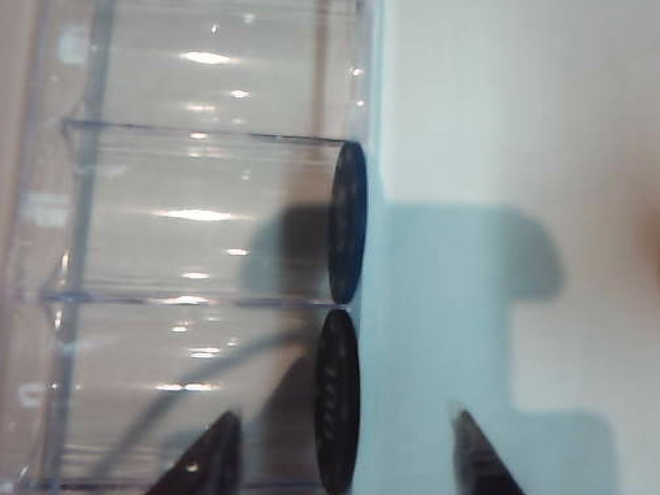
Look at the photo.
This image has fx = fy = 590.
### How much farther forward along the approach axis is the edge-on black chip at (335, 391) than the fingertips?
2.3 centimeters

### Looking at the image, how far left or right of the fingertips is the edge-on black chip at (335, 391)?
Left: 0.6 centimeters

